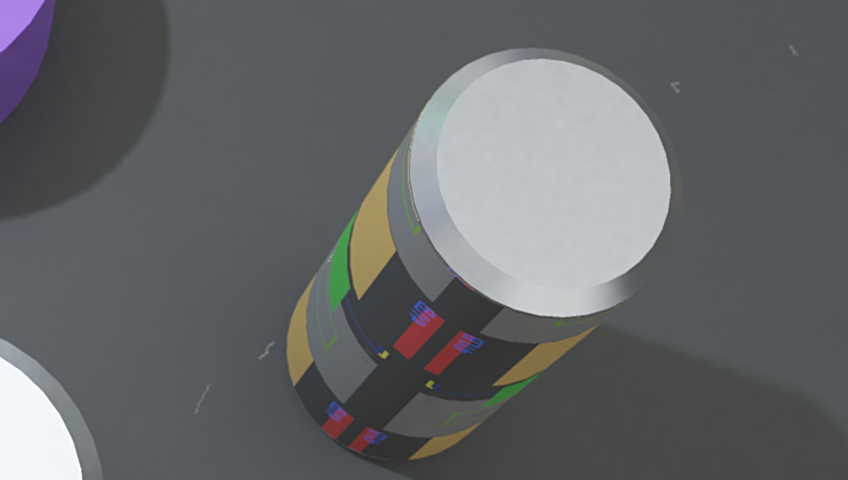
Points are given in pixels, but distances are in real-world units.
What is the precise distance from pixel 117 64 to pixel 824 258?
0.192 metres

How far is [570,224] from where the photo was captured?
1.170 feet

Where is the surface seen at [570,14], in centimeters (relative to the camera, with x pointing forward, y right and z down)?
(52.5, 3.9, -6.1)

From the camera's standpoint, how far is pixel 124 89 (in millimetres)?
487

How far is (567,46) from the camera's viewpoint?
522mm

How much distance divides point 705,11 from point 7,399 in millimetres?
266

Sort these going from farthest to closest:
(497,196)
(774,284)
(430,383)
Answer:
(774,284), (430,383), (497,196)

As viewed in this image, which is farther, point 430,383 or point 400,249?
point 430,383

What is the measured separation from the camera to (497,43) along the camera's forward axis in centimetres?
51.7

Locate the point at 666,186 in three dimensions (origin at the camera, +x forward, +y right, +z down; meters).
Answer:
(0.364, 0.045, -0.010)

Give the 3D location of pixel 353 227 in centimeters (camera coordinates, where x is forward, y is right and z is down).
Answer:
(40.7, -1.5, -0.3)

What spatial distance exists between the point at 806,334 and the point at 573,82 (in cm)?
17.2

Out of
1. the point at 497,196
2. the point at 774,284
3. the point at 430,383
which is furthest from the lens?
the point at 774,284

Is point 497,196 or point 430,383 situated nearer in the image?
point 497,196

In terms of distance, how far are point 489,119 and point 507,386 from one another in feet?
0.234

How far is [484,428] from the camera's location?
1.583 ft

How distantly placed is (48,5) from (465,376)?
0.135 m

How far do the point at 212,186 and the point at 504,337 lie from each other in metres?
0.138

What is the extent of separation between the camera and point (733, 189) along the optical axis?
0.521 m

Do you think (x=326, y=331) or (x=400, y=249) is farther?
(x=326, y=331)

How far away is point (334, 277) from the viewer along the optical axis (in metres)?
0.419

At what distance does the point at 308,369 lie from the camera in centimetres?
45.3

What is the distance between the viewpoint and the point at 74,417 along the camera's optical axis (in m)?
0.338
